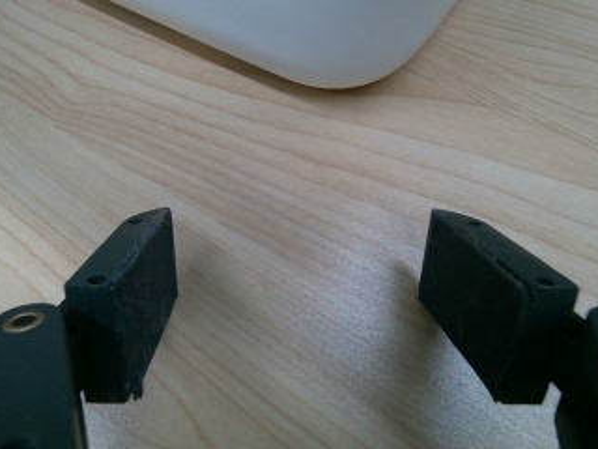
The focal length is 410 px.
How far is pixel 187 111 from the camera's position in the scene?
133 millimetres

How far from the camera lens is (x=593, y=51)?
0.523 feet

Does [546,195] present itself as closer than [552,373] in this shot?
No

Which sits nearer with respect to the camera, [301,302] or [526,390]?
[526,390]

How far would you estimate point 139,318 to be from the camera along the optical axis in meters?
0.069

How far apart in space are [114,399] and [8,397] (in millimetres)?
21

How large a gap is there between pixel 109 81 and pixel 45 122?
26 millimetres

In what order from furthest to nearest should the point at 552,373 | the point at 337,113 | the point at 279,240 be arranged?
the point at 337,113, the point at 279,240, the point at 552,373

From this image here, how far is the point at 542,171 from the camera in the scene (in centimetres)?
13.0

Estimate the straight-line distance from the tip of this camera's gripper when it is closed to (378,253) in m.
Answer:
0.022

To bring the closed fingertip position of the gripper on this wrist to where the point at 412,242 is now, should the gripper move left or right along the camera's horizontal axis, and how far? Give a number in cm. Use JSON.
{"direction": "right", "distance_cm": 3.1}

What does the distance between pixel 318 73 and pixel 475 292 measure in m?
0.081

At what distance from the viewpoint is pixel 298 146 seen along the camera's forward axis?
128 millimetres

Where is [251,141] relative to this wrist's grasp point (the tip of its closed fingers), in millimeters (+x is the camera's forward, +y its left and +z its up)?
(16, 15, 33)

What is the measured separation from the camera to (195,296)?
0.103 meters

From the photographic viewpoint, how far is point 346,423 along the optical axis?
0.092m

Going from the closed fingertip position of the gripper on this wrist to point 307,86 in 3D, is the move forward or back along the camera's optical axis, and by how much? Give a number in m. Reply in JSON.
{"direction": "forward", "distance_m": 0.028}

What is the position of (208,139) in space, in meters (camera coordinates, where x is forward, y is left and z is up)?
(0.127, 0.029, 0.027)

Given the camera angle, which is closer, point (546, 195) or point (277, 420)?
point (277, 420)

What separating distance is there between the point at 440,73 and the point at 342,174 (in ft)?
0.193

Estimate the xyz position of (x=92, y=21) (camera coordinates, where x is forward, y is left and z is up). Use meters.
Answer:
(0.152, 0.081, 0.079)

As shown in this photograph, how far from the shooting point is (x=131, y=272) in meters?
0.065

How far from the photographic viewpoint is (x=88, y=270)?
63 millimetres

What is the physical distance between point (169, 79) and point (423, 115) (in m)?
0.088

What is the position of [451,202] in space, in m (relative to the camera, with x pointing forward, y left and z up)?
(0.122, -0.044, 0.006)

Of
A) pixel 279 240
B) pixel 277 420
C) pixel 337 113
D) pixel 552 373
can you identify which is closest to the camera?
pixel 552 373

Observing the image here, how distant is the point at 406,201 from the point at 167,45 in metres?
0.103
